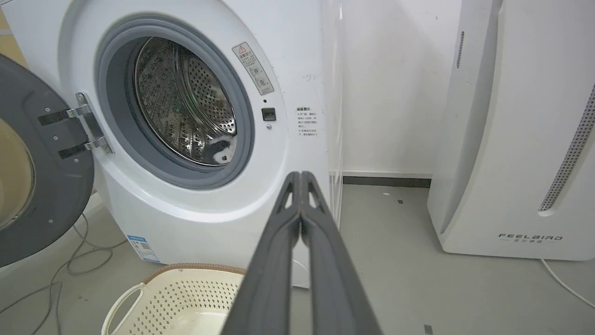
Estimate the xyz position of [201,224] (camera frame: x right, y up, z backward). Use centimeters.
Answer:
(-22.7, -14.3, -55.0)

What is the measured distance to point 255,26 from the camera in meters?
0.309

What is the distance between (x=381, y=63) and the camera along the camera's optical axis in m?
0.749

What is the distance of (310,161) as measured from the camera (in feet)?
1.287

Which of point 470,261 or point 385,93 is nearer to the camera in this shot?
point 470,261

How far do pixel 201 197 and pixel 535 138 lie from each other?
71.0 cm

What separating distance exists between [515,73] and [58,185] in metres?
0.923

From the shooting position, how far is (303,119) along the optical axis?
35.8 cm

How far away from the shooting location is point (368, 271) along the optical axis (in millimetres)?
646

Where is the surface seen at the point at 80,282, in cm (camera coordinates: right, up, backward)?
(-70.2, -38.2, -71.1)

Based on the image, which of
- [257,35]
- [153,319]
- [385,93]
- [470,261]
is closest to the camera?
[257,35]

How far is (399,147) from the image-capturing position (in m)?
0.878

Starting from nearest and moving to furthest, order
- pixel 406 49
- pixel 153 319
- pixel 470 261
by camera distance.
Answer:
pixel 153 319 → pixel 470 261 → pixel 406 49

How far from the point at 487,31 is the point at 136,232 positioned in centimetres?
94.8

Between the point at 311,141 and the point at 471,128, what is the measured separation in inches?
15.00

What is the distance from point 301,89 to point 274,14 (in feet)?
0.334

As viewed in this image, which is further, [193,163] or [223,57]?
[193,163]

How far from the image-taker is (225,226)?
0.532m

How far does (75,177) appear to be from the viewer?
0.482 meters

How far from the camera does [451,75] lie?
0.564 meters

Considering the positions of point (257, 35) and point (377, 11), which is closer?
point (257, 35)

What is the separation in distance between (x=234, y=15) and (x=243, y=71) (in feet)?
0.250

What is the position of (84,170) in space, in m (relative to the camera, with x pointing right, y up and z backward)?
(-0.468, -0.012, -0.491)
